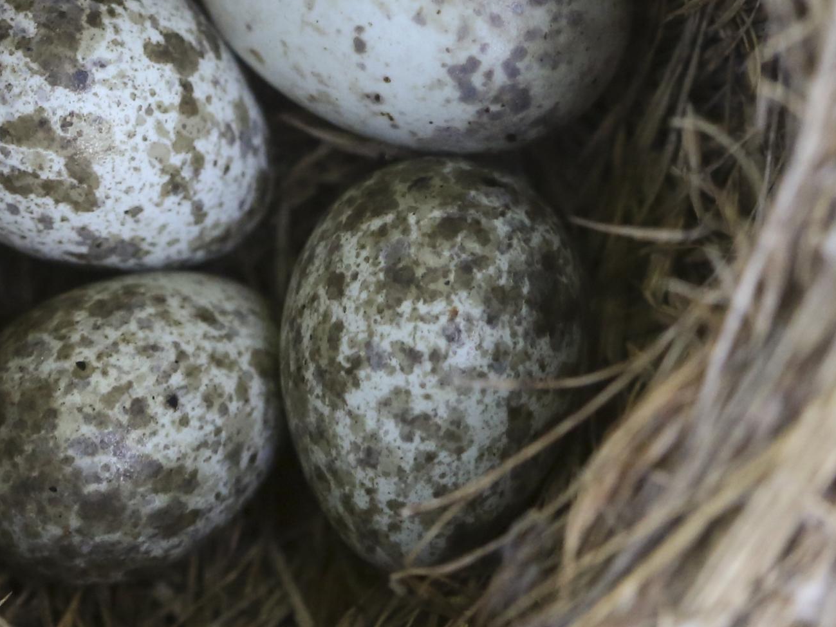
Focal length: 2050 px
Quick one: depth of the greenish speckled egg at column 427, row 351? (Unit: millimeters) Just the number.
95

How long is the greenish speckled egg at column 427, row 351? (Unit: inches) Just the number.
0.8

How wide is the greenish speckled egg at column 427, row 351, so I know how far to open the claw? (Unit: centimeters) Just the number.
1.4

